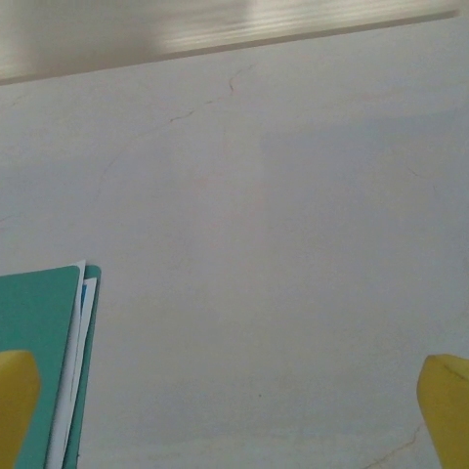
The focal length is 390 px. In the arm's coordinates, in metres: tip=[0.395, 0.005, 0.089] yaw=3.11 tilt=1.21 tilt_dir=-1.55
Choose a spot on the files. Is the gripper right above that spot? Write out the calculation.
Files: at (70, 381)
Where the gripper would land: (250, 451)
Gap right in the picture ≈ -0.083 m
Gap up in the picture ≈ 0.030 m
Picture right, in the arm's axes = (cos(yaw), sin(yaw)) = (cos(3.11), sin(3.11)) = (-1.000, 0.032)
Picture up, in the arm's axes = (-sin(yaw), cos(yaw)) = (-0.032, -1.000)
Move = gap right · picture right + gap up · picture up = -0.083 · (-1.000, 0.032) + 0.030 · (-0.032, -1.000) = (0.082, -0.033) m
Goal = tip + move = (0.395, 0.005) + (0.082, -0.033) = (0.477, -0.028) m
Distance to move = √(0.082² + (-0.033)²) = 0.088 m
Lined up (within 0.02 m)? 0.088 ≥ 0.02, so no
